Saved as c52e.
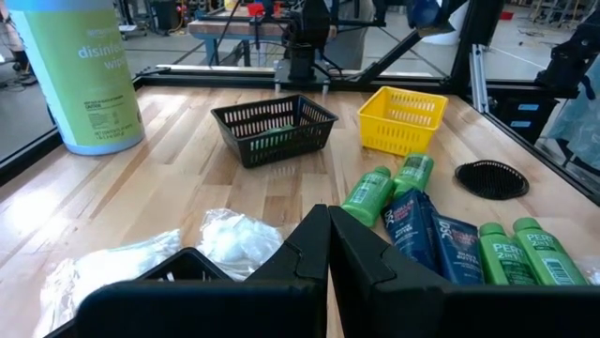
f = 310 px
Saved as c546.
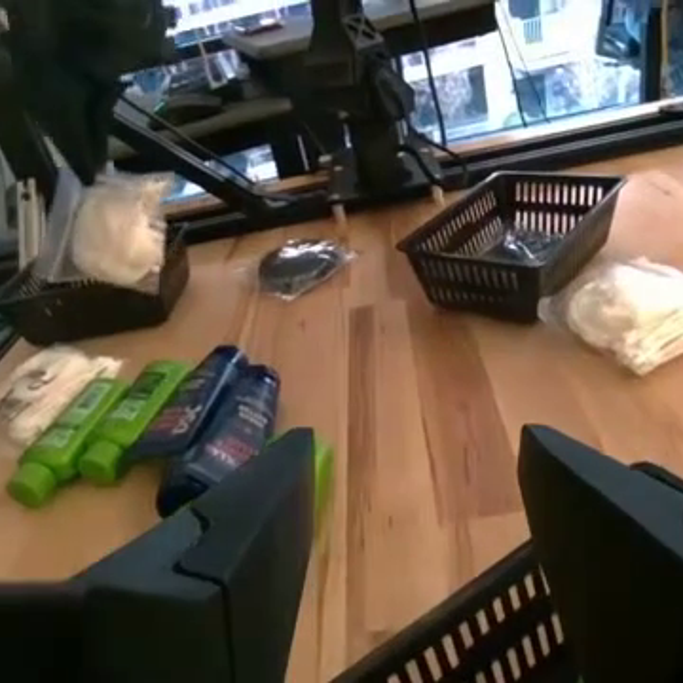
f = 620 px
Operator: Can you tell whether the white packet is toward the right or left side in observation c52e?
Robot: left
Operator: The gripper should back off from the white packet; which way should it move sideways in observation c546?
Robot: left
